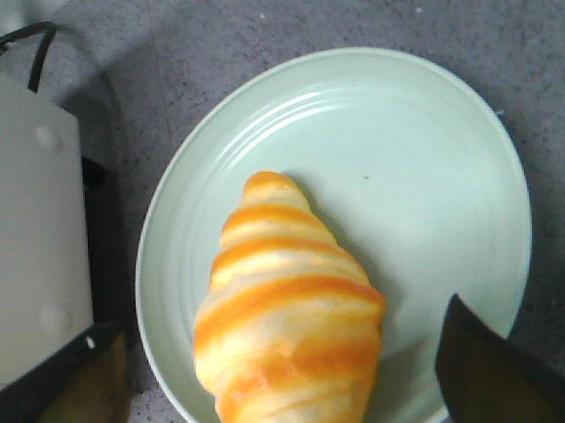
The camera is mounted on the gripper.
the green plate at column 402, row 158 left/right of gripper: right
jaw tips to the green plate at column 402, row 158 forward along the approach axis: 0.130 m
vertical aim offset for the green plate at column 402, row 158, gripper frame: 0.019 m up
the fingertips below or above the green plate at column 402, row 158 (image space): below
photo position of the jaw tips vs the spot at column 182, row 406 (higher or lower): higher
